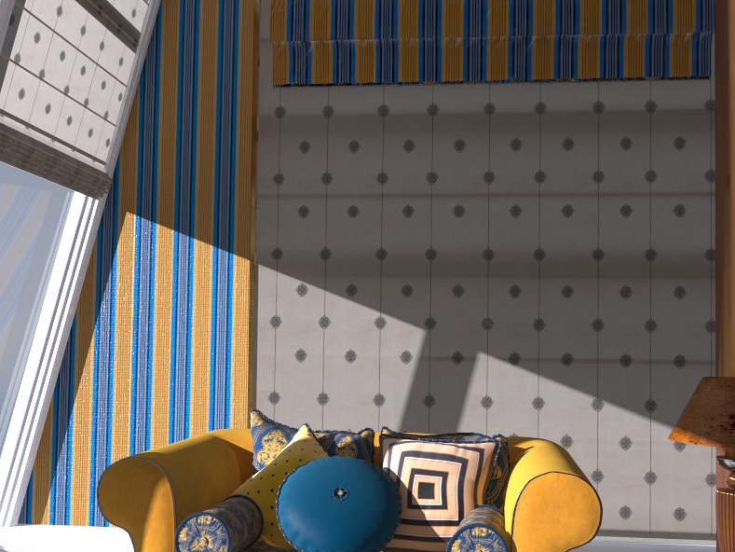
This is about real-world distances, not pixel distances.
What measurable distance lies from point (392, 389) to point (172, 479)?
2.21 metres

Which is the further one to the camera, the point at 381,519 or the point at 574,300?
the point at 574,300

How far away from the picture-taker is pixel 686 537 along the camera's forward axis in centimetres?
486

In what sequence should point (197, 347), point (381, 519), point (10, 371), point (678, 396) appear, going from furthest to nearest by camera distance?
1. point (10, 371)
2. point (197, 347)
3. point (678, 396)
4. point (381, 519)

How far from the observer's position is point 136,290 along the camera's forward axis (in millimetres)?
5287

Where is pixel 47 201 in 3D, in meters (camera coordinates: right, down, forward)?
(-11.06, -2.55, 28.96)

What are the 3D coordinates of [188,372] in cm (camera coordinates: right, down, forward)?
(-112, 61, 520)

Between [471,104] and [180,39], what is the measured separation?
1917 mm

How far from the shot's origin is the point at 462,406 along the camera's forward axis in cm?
501

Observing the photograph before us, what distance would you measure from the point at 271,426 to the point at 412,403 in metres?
1.60

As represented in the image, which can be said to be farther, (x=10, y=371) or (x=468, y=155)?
(x=10, y=371)

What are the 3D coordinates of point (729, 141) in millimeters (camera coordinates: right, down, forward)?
(1465, -544, 3339)

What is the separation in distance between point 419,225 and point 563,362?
3.97ft

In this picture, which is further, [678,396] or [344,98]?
[344,98]

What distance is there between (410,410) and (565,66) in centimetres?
229

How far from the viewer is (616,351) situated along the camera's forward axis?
4.92m

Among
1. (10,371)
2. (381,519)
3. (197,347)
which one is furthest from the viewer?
(10,371)

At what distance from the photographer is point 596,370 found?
16.2ft

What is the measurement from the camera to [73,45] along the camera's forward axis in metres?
4.60

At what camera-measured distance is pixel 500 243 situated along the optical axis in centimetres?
506

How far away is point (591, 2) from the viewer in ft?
16.3

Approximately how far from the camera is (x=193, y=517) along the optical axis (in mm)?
2976

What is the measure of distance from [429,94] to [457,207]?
0.73 metres
